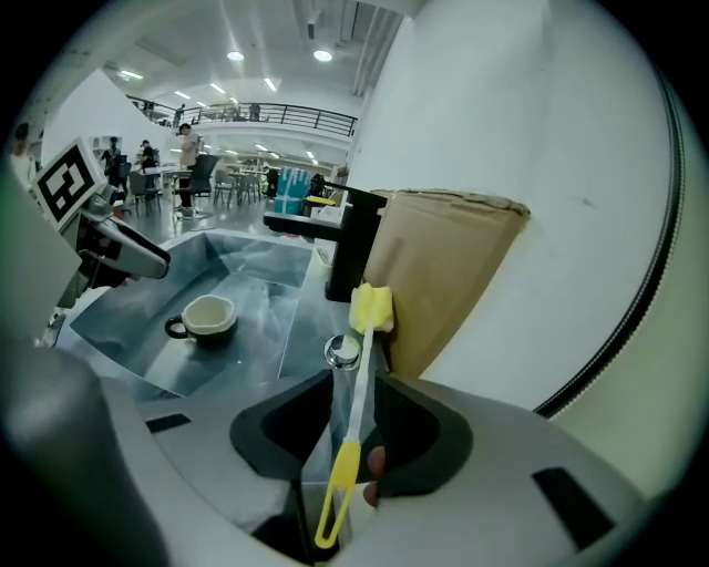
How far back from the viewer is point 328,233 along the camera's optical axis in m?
0.215

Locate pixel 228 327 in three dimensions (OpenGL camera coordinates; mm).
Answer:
(-216, -67, -248)

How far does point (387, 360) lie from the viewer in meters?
0.223

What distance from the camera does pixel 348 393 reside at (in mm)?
151

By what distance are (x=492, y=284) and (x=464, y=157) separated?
18.2 cm

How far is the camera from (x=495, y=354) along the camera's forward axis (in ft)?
0.325

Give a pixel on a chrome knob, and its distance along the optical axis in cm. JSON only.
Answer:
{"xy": [343, 352], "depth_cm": 18.3}

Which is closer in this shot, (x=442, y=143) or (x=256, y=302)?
(x=442, y=143)

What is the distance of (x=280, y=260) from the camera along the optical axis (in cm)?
45.7

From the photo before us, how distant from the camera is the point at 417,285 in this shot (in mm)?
200

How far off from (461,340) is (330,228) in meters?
0.198

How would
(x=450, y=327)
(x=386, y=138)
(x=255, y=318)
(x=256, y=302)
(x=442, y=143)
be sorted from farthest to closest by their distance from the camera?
(x=386, y=138) > (x=256, y=302) > (x=255, y=318) > (x=442, y=143) > (x=450, y=327)

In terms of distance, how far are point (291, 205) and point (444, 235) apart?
2.767m

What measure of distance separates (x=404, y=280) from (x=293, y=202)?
271.7 cm

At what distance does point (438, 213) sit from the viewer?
18.2cm

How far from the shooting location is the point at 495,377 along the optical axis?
0.093 meters

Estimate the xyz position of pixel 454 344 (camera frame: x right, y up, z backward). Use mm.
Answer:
(96, -53, -140)

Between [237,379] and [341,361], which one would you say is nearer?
[341,361]
